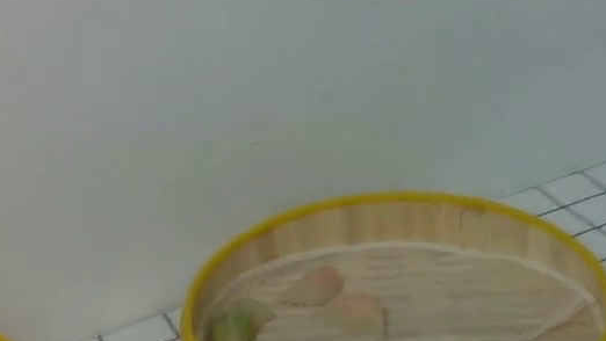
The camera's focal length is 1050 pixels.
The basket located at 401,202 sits 0.731m from the camera.
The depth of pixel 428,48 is 0.766m.
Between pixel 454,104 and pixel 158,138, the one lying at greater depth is pixel 454,104.
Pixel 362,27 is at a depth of 0.728m.
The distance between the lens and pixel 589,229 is 0.809m.
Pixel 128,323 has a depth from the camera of 0.734m.
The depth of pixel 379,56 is 0.748m.
